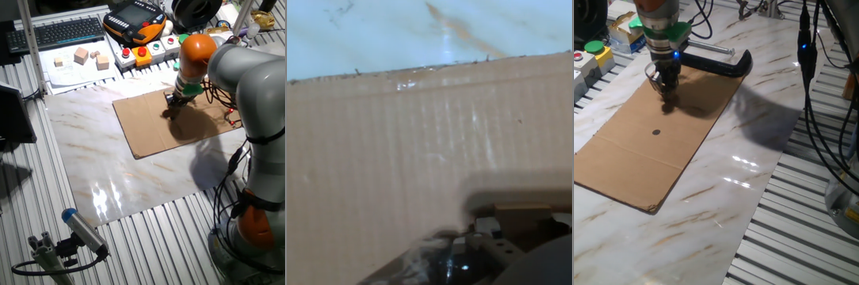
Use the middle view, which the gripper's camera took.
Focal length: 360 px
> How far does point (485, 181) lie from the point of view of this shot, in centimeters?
22.8 centimeters
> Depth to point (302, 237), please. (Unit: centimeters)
23.6 centimeters
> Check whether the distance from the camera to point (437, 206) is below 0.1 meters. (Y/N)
N
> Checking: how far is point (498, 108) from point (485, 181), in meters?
0.049 meters
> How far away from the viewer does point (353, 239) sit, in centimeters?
23.4 centimeters
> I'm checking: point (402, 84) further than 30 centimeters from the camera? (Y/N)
N
